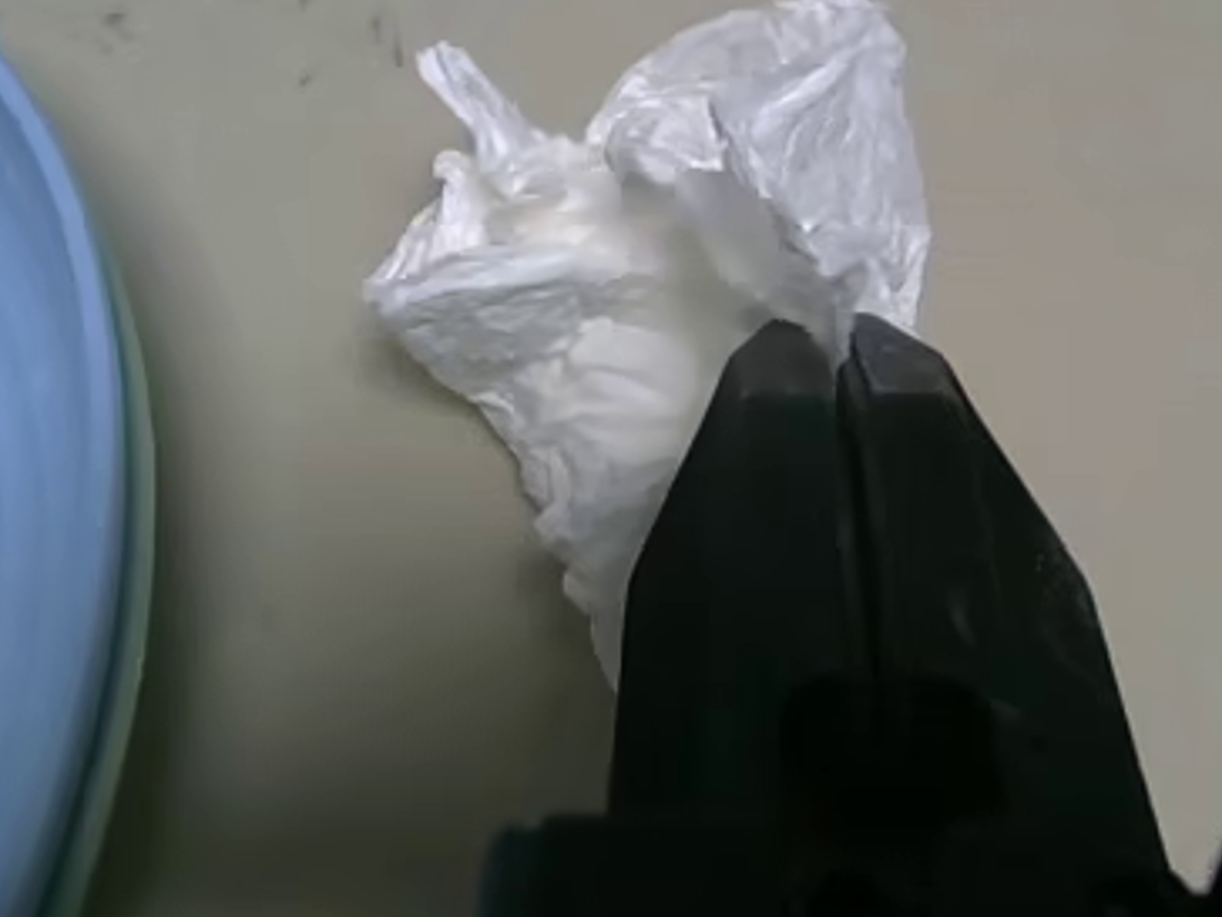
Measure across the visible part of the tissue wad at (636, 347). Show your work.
Physical span ≈ 5.4 cm
Endpoints: (431, 378), (919, 305)
Apparent span = √((919 - 431)² + (378 - 305)²) = 493 px
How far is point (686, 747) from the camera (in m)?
0.08
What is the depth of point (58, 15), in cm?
18.8
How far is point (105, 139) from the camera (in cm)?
17.7
